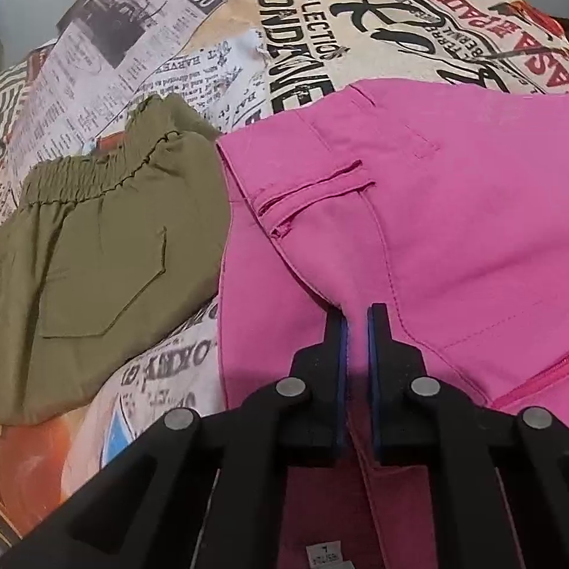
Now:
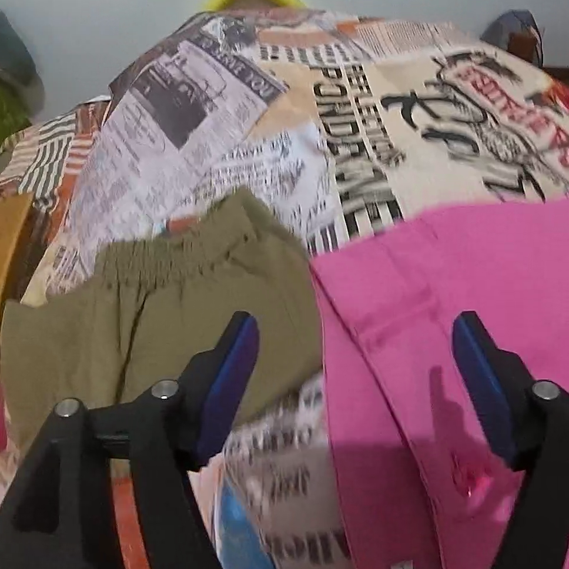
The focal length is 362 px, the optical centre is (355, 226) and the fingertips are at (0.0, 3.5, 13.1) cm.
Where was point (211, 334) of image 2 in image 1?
[124, 246]
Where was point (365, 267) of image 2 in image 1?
[281, 140]
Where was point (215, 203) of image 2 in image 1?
[139, 109]
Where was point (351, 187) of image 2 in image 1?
[284, 76]
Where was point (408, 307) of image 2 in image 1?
[330, 179]
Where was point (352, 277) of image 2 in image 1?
[265, 151]
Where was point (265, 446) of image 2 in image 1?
[161, 369]
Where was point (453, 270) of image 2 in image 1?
[390, 142]
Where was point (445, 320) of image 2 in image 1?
[380, 195]
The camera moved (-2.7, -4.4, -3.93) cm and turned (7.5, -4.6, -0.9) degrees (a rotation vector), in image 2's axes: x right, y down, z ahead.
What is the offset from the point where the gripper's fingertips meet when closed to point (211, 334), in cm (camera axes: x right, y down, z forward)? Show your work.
Match in image 1: (124, 246)
Lens distortion: too large to triangulate
Depth ≈ 25.0 cm
Right of the camera ≈ -10.8 cm
Down from the camera ≈ 8.2 cm
From the fingertips = (right, down, depth) − fingertips = (-10.8, 8.2, 25.0) − (0.0, 3.5, 13.1) = (-10.8, 4.7, 11.9) cm
Between the fingers? no
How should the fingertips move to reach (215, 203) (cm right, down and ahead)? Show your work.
Match in image 1: (139, 109)
Lens distortion: too large to triangulate
Depth ≈ 29.9 cm
Right of the camera ≈ -12.2 cm
Down from the camera ≈ -2.0 cm
From the fingertips = (right, down, depth) − fingertips = (-12.2, -2.0, 29.9) − (0.0, 3.5, 13.1) = (-12.2, -5.5, 16.8) cm
Between the fingers? no
